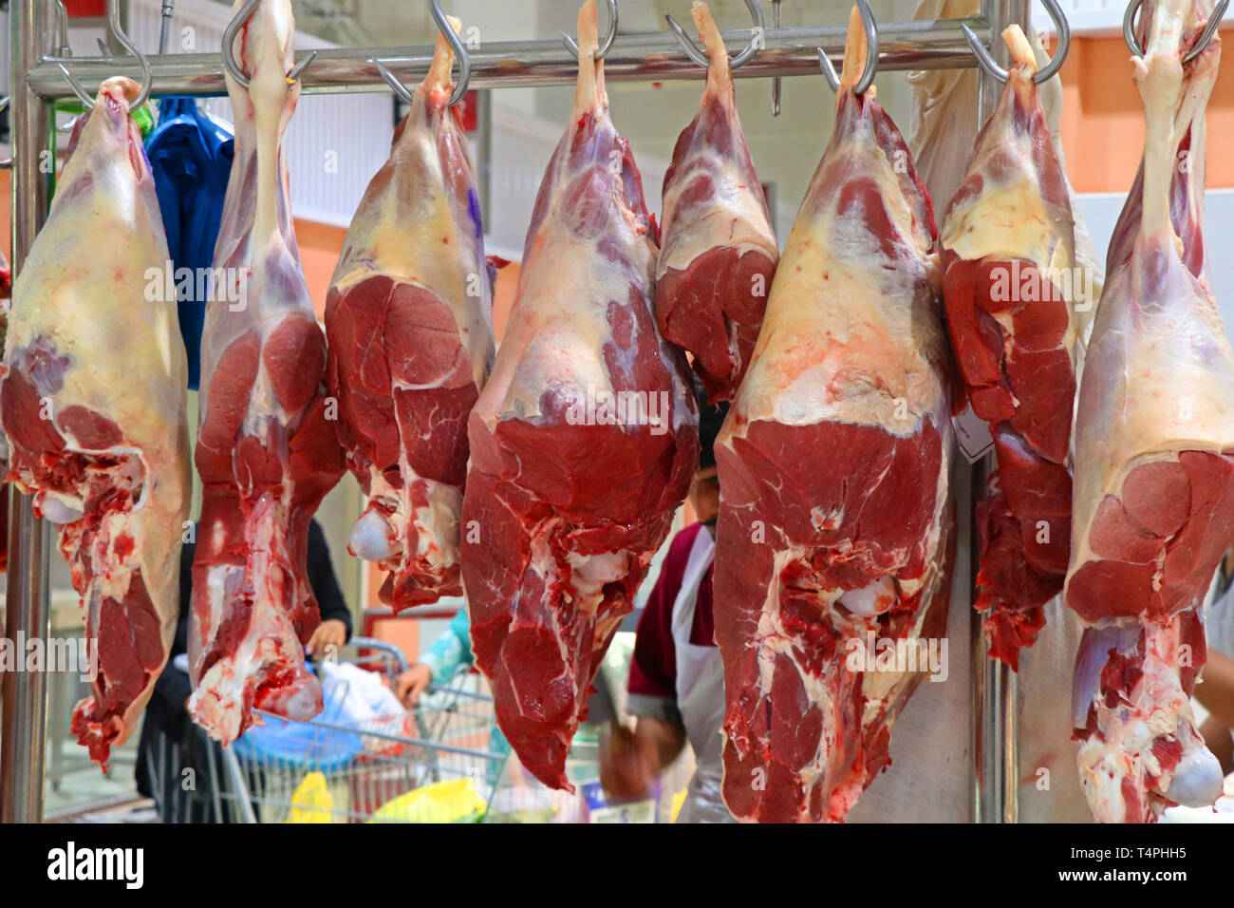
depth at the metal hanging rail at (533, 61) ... 2.19 metres
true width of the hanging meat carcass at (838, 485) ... 0.26 metres
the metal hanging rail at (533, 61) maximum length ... 1.24 metres
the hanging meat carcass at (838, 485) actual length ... 0.95 metres
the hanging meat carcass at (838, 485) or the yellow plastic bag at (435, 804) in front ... The hanging meat carcass
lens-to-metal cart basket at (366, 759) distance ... 4.00 metres
